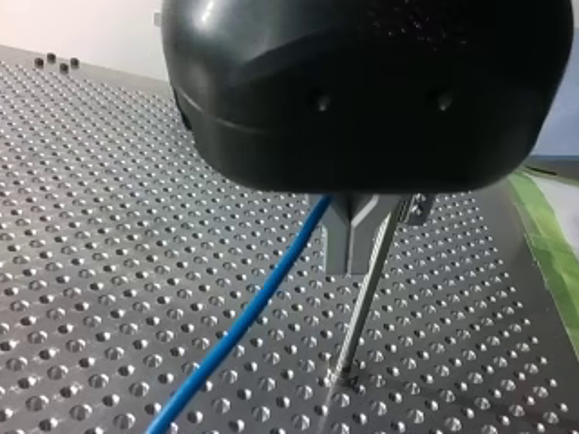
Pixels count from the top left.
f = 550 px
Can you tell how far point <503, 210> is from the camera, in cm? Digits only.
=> 55
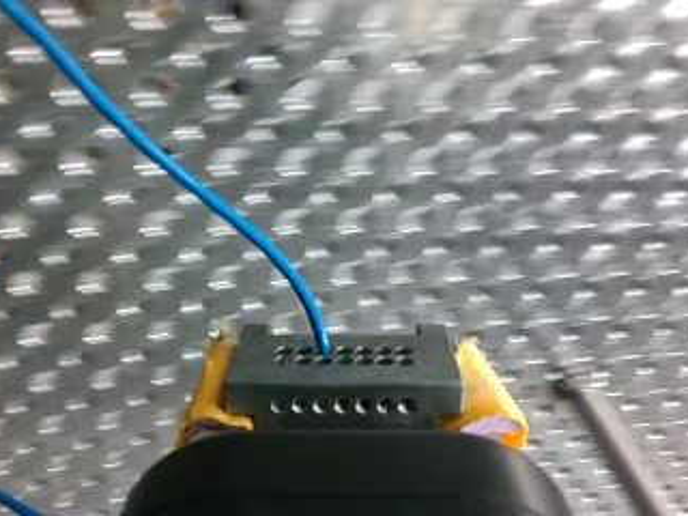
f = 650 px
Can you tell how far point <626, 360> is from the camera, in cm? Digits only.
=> 26
